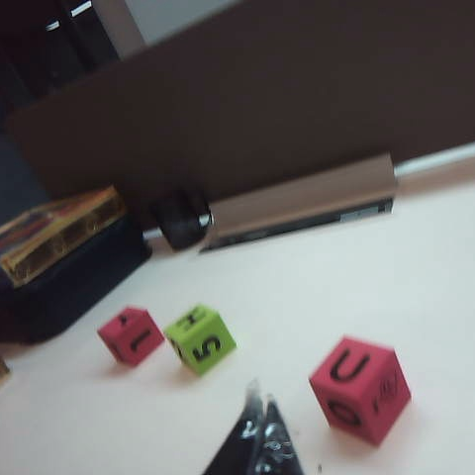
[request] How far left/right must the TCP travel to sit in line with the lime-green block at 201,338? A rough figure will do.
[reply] Estimate: 11cm to the left.
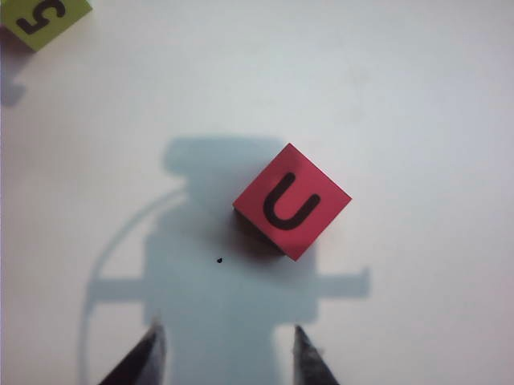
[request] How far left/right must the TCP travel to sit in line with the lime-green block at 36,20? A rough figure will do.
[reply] Estimate: 14cm to the left.
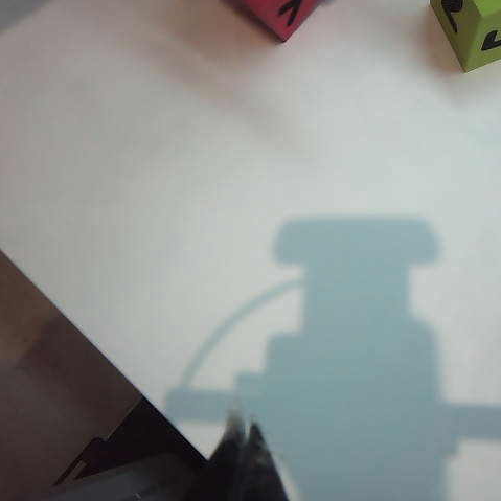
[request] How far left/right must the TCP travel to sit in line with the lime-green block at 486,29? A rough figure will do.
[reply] Estimate: 10cm to the right.
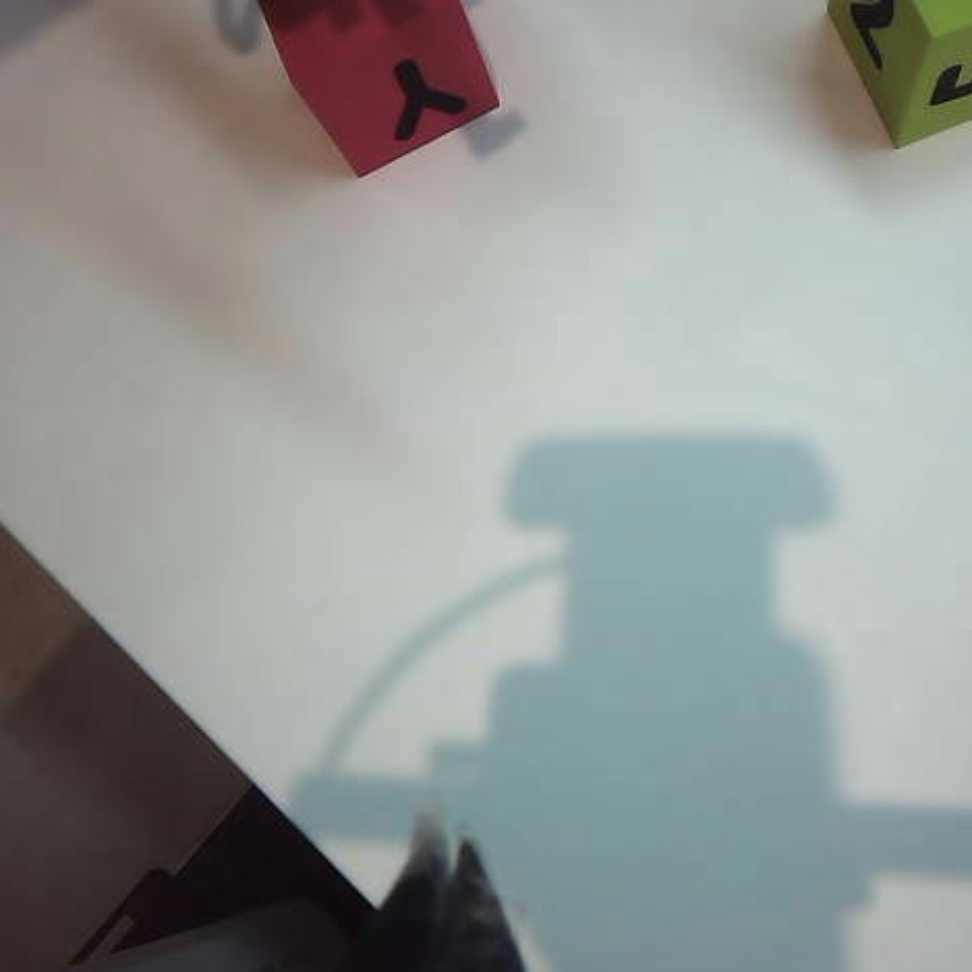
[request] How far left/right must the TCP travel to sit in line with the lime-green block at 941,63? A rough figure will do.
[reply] Estimate: 10cm to the right.
